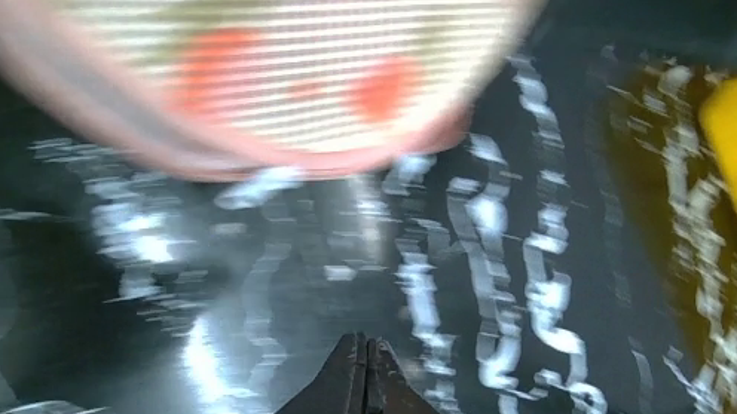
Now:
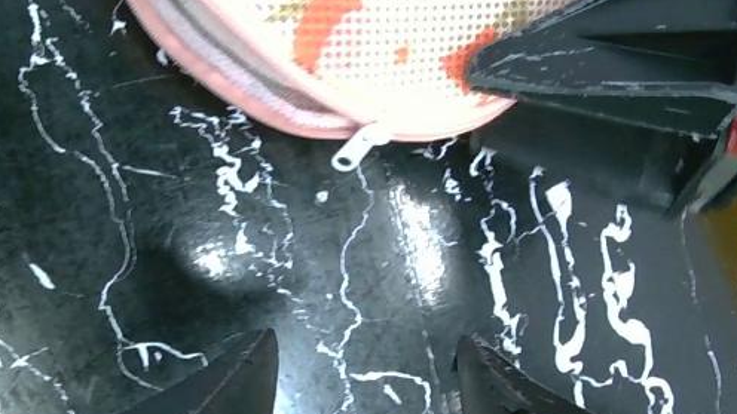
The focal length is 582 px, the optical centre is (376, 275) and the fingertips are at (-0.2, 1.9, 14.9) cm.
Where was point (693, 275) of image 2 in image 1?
[619, 278]
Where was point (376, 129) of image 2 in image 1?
[274, 171]
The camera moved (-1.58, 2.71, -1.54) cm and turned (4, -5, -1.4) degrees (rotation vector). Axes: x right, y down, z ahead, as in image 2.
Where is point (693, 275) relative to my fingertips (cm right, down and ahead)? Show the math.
Match in image 1: (619, 278)
Lens distortion: small
Without the rotation = (619, 278) rotated by (-4, 5, 1.4) degrees = (681, 327)
Parallax in y = 327 - 275 = 52 px
Pixels from centre = 327 - 275 = 52 px
Depth = (focal length · move down - pixels from centre · move ahead) / parallax = (582 · 2.71 - 52 · (-1.54)) / 52 = (1577.22 - (-80.08)) / 52 = 1657.3 / 52 = 31.9 cm
Right of the camera = (x - centre x) · depth / focal length = (693 - 376) · 31.9 / 582 = 17.4 cm
Down from the camera = (y - centre y) · depth / focal length = (275 - 275) · 31.9 / 582 = 0.0 cm
From the fingertips = (right, down, depth) - fingertips = (17.4, 0.0, 31.9) - (-0.2, 1.9, 14.9) = (17.6, -1.9, 17.0) cm
Between the fingers? no
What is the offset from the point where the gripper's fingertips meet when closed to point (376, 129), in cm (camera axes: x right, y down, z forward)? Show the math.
Match in image 1: (274, 171)
Lens distortion: small
Without the rotation = (274, 171) rotated by (-4, 5, 1.4) degrees = (328, 212)
Parallax in y = 212 - 129 = 83 px
Pixels from centre = 212 - 275 = -63 px
Depth = (focal length · move down - pixels from centre · move ahead) / parallax = (582 · 2.71 - (-63) · (-1.54)) / 83 = (1577.22 - 97.02) / 83 = 1480.2 / 83 = 17.8 cm
Right of the camera = (x - centre x) · depth / focal length = (376 - 376) · 17.8 / 582 = 0.0 cm
Down from the camera = (y - centre y) · depth / focal length = (129 - 275) · 17.8 / 582 = -4.5 cm
From the fingertips = (right, down, depth) - fingertips = (0.0, -4.5, 17.8) - (-0.2, 1.9, 14.9) = (0.2, -6.4, 2.9) cm
Between the fingers? no
